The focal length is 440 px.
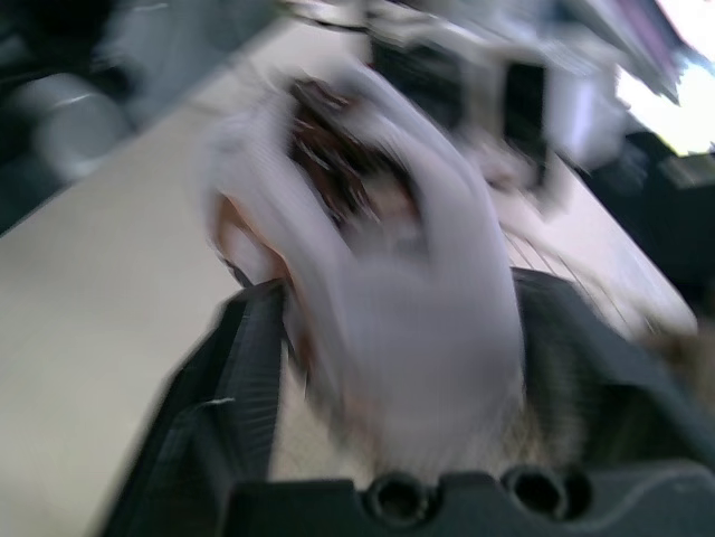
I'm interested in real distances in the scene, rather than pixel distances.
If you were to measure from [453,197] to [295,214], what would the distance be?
33 mm

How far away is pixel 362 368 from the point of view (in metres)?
0.09

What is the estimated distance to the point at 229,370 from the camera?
0.224 feet

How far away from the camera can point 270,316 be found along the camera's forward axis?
0.286ft

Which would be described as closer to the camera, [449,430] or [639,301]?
[449,430]

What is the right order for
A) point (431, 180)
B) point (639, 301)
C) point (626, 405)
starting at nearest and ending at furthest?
point (626, 405) → point (431, 180) → point (639, 301)

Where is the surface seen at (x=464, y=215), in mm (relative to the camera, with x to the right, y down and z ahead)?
(21, -11, 86)

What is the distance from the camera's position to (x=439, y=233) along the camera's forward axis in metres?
0.09

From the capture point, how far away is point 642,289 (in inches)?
27.16

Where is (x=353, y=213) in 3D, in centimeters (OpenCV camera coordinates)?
(-0.1, -1.2, 9.4)

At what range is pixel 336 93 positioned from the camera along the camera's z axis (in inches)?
4.00

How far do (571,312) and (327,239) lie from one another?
0.157ft

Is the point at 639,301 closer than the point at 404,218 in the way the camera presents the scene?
No

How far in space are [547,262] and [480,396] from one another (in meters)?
0.54

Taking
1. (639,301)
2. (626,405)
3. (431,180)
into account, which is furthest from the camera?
(639,301)

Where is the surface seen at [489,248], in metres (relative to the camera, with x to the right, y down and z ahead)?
(0.025, -0.004, 0.083)

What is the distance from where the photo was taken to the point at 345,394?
0.284 ft

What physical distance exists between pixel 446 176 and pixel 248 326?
4.9 centimetres

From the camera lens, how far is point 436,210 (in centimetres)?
8.7

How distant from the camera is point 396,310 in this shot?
8.5 centimetres

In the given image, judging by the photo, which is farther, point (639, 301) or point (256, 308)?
point (639, 301)

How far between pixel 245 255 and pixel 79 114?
0.43m

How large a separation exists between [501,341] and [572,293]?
0.049 ft
